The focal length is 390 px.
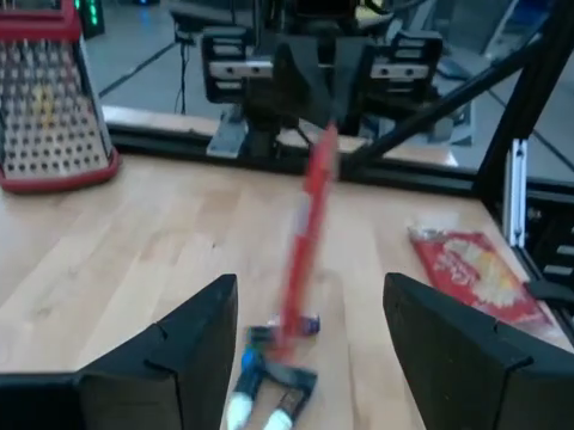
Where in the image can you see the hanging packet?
(305,227)

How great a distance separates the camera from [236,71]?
297mm

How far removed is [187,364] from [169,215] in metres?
0.45

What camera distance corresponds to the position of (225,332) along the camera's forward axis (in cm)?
8.7

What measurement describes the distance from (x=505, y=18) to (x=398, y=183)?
1280 millimetres

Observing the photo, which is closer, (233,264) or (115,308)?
(115,308)

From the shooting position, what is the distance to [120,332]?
345 mm

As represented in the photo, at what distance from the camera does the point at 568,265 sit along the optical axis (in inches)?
26.08

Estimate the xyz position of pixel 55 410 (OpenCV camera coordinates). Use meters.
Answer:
(-0.022, 0.018, 0.035)

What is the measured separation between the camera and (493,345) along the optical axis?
6.5 cm

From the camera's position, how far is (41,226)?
449mm

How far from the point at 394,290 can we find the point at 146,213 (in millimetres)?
447

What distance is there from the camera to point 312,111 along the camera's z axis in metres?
0.24

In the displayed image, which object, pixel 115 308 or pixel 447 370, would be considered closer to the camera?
pixel 447 370

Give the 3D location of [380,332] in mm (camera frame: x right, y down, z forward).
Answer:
(92, 115, 382)

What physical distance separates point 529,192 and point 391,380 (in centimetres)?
43.9

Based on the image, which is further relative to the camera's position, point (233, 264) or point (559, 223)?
point (559, 223)

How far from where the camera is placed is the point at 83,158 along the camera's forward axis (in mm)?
502
